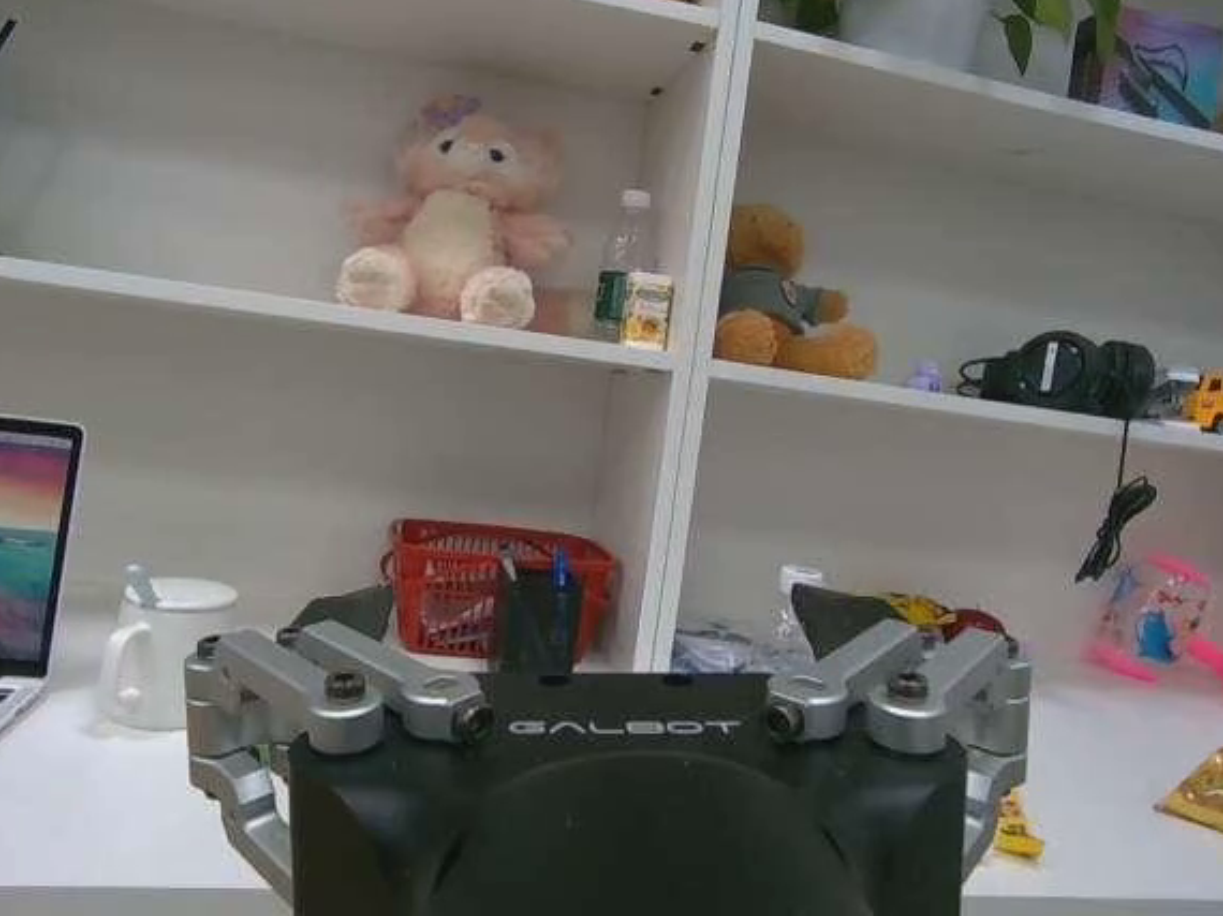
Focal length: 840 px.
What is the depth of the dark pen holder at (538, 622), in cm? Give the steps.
Real size ≈ 8.0 cm
Opposite edges: (494, 618), (577, 626)
Size in the image = √((577 − 494)² + (626 − 618)²) = 83 px
Distance = focal length × real size ÷ size in the image = 840 × 8.0 ÷ 83 = 81.0 cm
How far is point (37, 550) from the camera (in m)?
0.660
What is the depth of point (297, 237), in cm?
99.7
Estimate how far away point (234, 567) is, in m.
0.995
